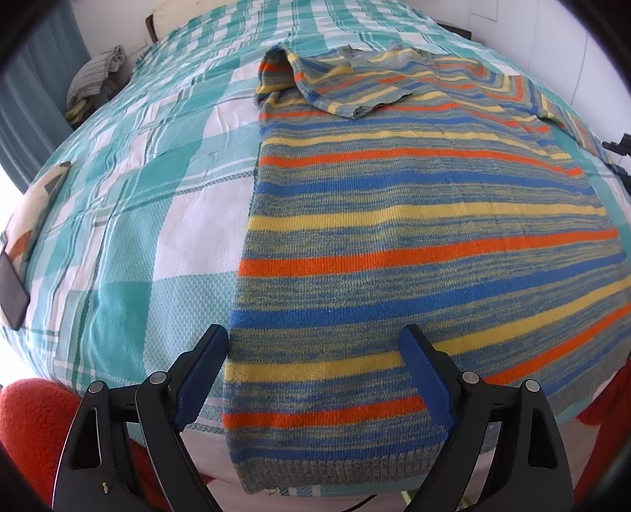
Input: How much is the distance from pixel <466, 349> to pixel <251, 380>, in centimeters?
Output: 10.9 cm.
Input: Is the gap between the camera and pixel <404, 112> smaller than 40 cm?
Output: Yes.
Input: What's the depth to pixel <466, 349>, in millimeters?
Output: 97 mm.
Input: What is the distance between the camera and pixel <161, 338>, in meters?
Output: 0.127 m.
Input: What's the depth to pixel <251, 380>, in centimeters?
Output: 10.9 cm.
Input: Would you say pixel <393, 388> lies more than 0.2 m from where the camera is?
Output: No.
